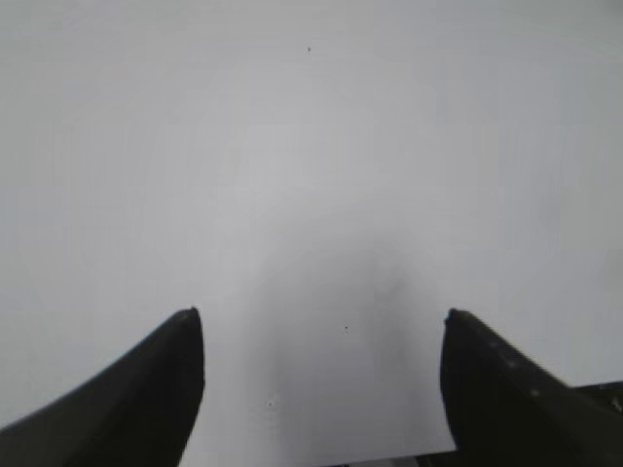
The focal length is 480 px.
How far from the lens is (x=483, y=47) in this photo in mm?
291

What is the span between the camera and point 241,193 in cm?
27.4

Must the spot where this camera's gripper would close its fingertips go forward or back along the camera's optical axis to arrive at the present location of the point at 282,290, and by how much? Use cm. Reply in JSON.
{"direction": "forward", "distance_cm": 14.9}

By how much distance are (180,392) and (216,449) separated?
0.605ft

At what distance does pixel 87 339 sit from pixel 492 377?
0.236 metres

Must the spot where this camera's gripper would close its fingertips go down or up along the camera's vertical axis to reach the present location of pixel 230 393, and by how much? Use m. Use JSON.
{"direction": "down", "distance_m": 0.063}

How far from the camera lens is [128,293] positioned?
0.267m

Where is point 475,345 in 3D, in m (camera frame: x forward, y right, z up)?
(0.099, 0.033, -0.026)

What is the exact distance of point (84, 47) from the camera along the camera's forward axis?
0.279m

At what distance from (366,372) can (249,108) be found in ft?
0.542

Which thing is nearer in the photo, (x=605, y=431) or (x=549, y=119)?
(x=605, y=431)

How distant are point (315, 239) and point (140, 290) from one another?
0.333 feet

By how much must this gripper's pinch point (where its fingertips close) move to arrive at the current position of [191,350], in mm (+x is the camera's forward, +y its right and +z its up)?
(-12, -30, 3)

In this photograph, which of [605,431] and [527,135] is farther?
[527,135]

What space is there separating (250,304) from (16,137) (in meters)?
0.162

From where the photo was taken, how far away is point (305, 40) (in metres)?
0.285

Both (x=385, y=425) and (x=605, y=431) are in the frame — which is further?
(x=385, y=425)

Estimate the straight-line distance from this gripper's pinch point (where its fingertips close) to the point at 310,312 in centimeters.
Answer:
15.0

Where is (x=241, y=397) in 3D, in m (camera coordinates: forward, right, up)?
(0.264, -0.040, -0.098)

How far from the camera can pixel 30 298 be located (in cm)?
26.4

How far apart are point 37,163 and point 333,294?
18.2 cm

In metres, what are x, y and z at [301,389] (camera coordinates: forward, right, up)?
(0.266, -0.007, -0.094)

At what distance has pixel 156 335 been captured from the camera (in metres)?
0.101

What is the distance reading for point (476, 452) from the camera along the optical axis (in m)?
0.099

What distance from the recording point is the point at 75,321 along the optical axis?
0.264 m
